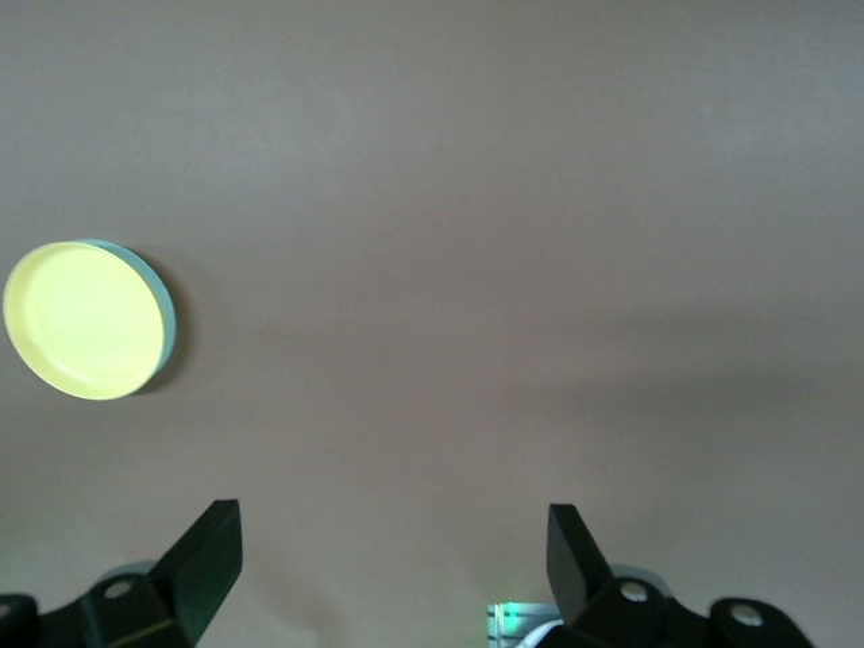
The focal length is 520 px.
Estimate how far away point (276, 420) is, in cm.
64.5
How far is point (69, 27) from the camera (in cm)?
55.7
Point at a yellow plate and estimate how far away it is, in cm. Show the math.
Position in the image: (83, 316)
Endpoints: (22, 259), (145, 381)
Apparent span = sqrt((145 - 22)^2 + (381 - 259)^2) = 173 px
True span ≈ 18.9 cm
Distance = focal length * true span / apparent span = 520 * 18.9 / 173 = 56.8 cm
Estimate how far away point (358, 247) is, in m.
0.59
